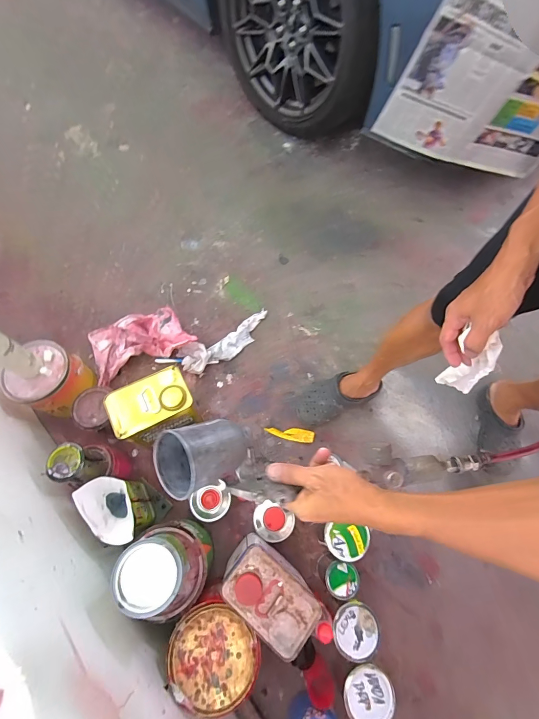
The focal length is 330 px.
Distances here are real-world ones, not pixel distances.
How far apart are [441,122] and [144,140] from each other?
1163 millimetres

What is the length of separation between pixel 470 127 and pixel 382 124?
10.66 inches

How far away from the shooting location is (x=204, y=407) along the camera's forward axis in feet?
3.190

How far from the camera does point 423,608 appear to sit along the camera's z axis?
814 mm

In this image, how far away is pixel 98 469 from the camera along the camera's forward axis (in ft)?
2.497

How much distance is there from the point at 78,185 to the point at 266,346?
1.007m

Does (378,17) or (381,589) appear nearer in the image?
(381,589)

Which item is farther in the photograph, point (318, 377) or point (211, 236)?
point (211, 236)

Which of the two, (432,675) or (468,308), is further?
(432,675)

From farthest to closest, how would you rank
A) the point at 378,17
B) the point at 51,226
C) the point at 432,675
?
the point at 51,226 > the point at 378,17 > the point at 432,675

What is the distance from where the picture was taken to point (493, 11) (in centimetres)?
80.9

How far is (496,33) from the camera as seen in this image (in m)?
0.841

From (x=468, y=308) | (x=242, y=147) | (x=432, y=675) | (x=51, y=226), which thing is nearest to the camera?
(x=468, y=308)

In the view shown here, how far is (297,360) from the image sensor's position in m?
1.042

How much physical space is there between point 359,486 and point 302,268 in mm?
927

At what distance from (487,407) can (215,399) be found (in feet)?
2.721

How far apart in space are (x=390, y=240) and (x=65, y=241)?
119.7 cm

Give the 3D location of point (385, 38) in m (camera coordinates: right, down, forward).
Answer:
(0.339, -0.942, 0.971)

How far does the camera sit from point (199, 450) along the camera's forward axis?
38.3 centimetres

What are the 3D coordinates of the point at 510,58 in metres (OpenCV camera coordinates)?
(0.646, -0.805, 0.886)

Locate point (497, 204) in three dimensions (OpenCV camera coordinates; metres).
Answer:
(0.957, -0.652, 1.391)

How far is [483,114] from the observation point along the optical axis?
0.993 meters

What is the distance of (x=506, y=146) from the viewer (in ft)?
3.673
